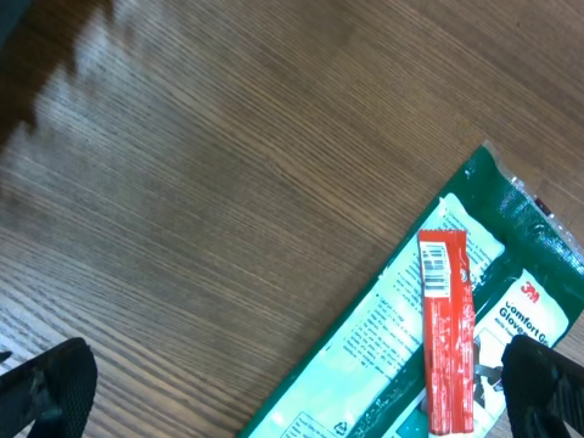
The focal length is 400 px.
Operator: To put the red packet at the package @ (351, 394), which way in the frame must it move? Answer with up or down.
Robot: down
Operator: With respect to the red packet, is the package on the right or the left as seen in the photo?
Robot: left
